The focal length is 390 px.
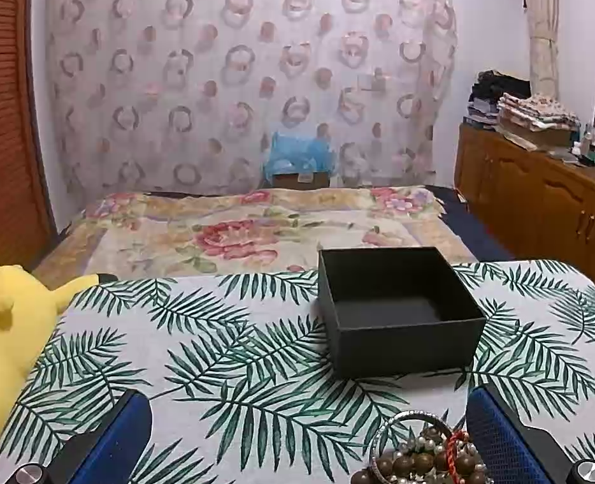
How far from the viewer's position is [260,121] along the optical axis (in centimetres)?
211.2

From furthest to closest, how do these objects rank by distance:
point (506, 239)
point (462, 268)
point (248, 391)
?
point (506, 239) > point (462, 268) > point (248, 391)

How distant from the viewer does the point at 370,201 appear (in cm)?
150.5

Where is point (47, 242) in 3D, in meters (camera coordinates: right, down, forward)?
(-0.888, -0.019, 1.190)

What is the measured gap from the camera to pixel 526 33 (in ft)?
6.22

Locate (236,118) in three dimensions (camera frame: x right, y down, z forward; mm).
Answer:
(-336, -683, 2081)

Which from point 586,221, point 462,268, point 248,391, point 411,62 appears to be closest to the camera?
point 248,391

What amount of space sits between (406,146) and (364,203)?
920 millimetres

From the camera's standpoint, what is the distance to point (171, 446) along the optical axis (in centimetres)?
24.9

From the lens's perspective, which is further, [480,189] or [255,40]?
[480,189]

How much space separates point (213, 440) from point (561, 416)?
291mm

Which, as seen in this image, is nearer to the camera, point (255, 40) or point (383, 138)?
point (255, 40)

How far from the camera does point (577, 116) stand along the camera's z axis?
1.54m

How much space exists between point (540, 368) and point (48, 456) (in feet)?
1.44

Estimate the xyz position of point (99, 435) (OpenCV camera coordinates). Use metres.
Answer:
(-0.048, 0.045, 0.077)

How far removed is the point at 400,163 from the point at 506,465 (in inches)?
90.44

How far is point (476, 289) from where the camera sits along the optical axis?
43.4cm

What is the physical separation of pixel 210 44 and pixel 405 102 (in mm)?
1129

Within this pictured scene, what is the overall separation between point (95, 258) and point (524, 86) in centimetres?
224.6

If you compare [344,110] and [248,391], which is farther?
[344,110]

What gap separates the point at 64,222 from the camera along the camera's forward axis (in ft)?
7.15

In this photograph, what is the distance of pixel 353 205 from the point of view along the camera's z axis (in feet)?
4.81

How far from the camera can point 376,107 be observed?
2.12 meters
